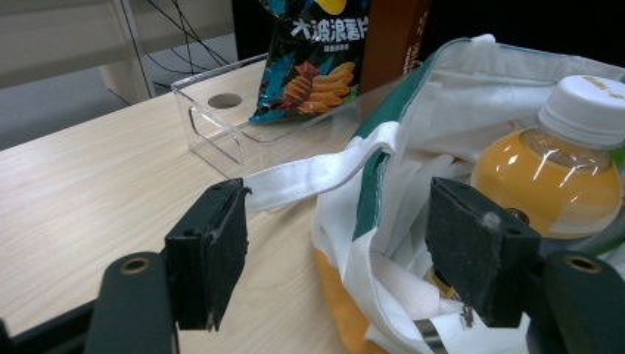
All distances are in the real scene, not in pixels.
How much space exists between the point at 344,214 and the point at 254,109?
0.300 m

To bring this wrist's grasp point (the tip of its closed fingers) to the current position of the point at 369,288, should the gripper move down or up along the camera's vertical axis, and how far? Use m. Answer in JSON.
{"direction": "down", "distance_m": 0.032}

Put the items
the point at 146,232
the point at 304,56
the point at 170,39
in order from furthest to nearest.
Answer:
the point at 170,39
the point at 304,56
the point at 146,232

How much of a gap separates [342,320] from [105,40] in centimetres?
159.8

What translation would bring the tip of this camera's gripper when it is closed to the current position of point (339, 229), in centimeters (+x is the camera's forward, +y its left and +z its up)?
(7.1, -0.6, -2.3)

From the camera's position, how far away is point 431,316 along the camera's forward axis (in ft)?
0.584

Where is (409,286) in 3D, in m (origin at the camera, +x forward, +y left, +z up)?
(0.194, -0.058, -0.067)

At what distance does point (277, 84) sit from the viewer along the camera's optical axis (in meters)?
0.371

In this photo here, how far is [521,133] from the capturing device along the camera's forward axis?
0.511 ft

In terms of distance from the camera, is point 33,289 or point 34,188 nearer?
point 33,289

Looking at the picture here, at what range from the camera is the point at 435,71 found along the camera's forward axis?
26.7 cm

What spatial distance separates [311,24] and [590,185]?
0.278 meters

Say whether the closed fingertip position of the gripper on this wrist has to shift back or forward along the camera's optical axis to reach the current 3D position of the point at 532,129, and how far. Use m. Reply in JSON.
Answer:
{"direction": "forward", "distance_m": 0.038}

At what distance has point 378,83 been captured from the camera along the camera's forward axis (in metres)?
0.379

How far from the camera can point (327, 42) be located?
0.340m

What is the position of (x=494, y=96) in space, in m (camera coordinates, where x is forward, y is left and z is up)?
(0.297, -0.170, 0.075)

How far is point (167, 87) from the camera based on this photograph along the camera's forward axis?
75.27 inches

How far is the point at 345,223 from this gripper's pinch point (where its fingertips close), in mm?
75

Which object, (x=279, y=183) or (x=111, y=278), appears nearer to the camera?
(x=111, y=278)

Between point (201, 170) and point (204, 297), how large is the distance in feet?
0.967

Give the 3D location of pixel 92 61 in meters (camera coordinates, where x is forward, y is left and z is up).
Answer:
(1.335, 0.929, 0.488)

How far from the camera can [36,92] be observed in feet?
6.005

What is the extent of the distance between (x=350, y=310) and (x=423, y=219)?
125mm

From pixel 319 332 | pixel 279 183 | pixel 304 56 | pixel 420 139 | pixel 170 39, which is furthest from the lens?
pixel 170 39

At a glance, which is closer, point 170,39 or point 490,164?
point 490,164

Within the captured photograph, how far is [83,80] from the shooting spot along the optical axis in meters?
1.980

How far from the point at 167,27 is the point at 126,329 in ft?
5.680
